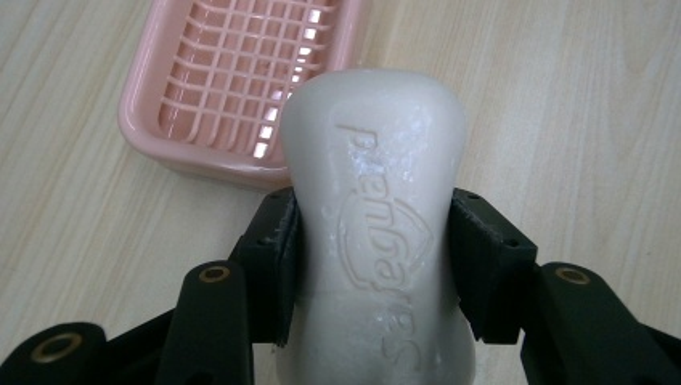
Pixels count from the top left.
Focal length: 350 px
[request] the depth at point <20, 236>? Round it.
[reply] Approximately 6 in
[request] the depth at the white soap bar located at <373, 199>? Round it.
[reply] Approximately 3 in
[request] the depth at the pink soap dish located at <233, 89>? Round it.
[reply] Approximately 6 in
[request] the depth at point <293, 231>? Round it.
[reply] Approximately 3 in
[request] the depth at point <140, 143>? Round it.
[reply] Approximately 5 in
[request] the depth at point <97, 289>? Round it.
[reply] Approximately 6 in
